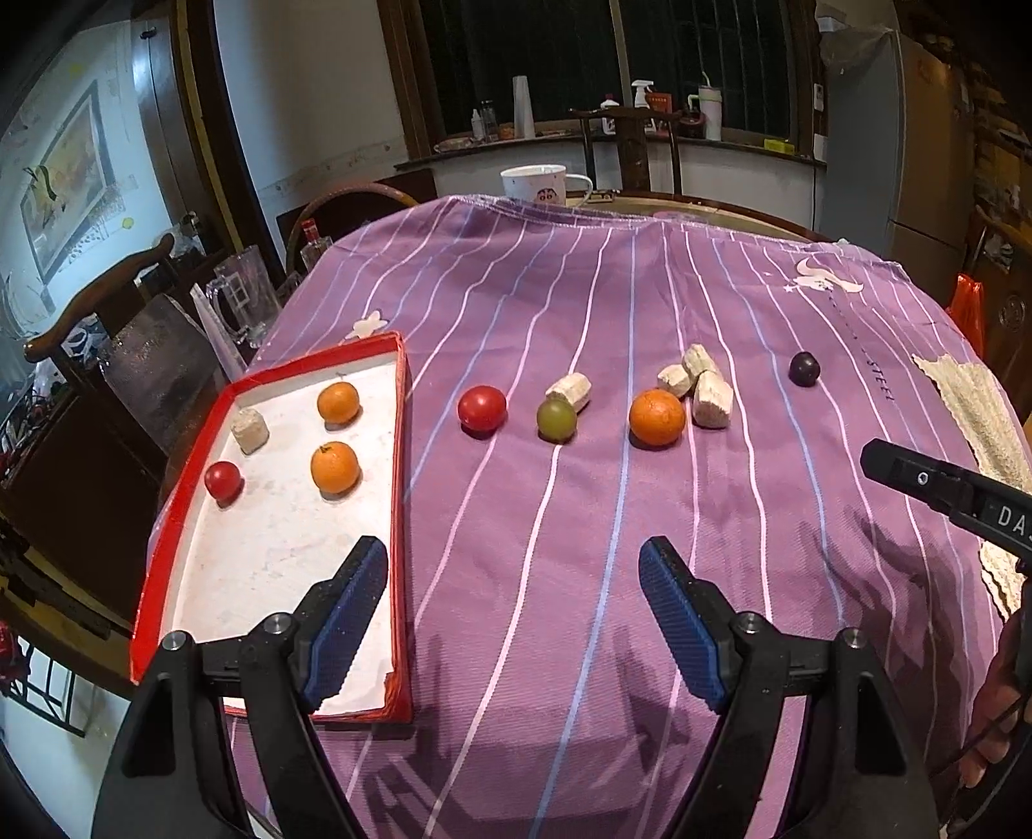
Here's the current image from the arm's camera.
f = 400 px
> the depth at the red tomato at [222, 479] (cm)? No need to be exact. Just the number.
24
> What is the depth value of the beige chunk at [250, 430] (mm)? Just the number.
280
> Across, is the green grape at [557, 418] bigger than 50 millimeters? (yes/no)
no
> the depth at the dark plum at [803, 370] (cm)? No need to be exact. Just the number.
25
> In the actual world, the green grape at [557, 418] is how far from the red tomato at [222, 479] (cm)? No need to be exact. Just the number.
25
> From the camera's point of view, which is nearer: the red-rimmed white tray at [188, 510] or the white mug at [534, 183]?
red-rimmed white tray
